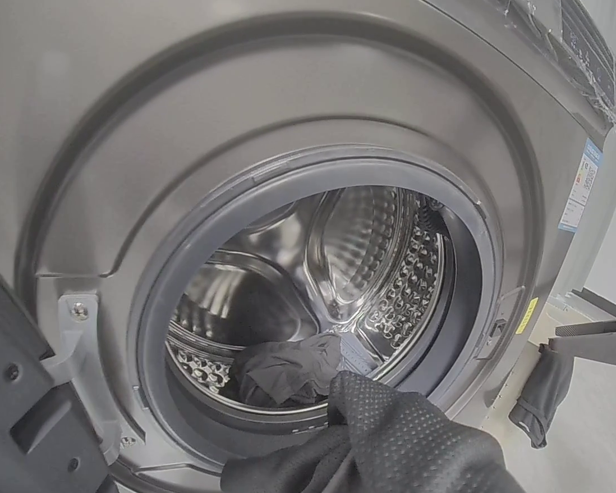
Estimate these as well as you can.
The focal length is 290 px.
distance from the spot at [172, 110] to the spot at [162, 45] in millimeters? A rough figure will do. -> 29 mm
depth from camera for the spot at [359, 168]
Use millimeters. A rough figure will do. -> 162 mm
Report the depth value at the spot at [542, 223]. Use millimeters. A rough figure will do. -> 236 mm
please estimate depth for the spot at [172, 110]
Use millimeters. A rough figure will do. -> 131 mm
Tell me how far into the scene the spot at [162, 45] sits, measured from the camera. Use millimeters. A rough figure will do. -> 112 mm
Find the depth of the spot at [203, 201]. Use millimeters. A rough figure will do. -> 148 mm
